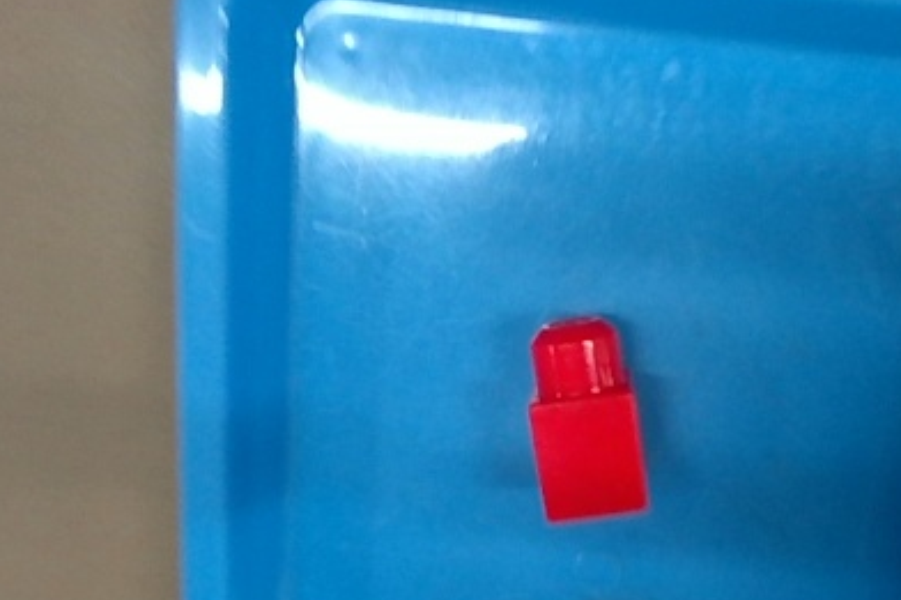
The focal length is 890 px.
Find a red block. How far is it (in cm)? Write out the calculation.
Pixel: (582, 414)
Edges: (570, 320), (598, 515)
Apparent span = √((598 - 570)² + (515 - 320)²) = 197 px
True span ≈ 6.0 cm
Depth = focal length × true span / apparent span = 890 × 6.0 / 197 = 27.1 cm
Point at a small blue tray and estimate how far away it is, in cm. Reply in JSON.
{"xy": [844, 173], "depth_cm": 26.7}
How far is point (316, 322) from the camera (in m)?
0.284
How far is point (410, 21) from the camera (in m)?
0.258
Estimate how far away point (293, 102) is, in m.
0.263
